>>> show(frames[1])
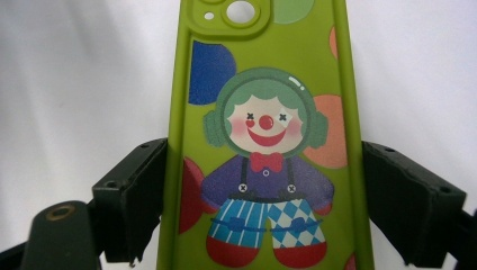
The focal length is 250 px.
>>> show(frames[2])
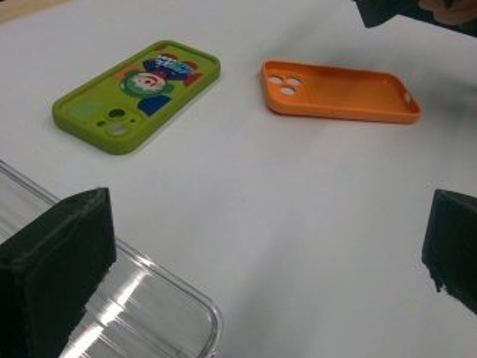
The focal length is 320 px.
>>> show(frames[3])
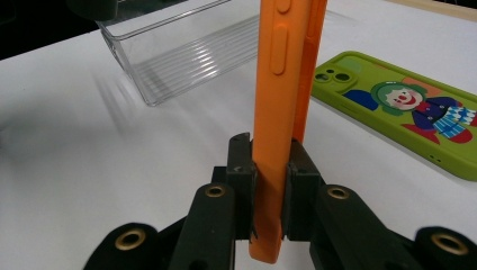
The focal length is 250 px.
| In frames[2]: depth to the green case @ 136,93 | 27 cm |
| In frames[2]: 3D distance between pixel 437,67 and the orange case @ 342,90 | 16 cm |
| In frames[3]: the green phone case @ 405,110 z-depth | 19 cm |
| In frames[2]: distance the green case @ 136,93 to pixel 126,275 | 16 cm |
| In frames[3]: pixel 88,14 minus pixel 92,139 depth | -3 cm |
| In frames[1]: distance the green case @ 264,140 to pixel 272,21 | 5 cm |
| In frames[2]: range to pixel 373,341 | 17 cm |
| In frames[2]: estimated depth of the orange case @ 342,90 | 33 cm |
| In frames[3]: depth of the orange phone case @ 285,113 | 7 cm |
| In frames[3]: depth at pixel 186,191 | 18 cm |
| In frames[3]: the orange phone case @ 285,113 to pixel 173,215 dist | 13 cm |
